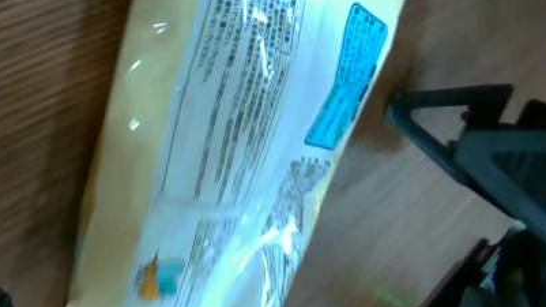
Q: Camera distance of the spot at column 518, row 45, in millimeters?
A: Roughly 410 millimeters from the viewpoint.
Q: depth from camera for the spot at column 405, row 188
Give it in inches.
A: It's roughly 13.4 inches from the lens.
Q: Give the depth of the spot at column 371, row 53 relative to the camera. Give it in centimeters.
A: Roughly 19.9 centimeters from the viewpoint.
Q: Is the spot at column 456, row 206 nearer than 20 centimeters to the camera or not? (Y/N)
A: N
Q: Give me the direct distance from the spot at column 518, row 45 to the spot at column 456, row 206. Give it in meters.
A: Roughly 0.156 meters in a straight line.
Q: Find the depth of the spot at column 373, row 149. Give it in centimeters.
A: Estimated at 28.5 centimeters.
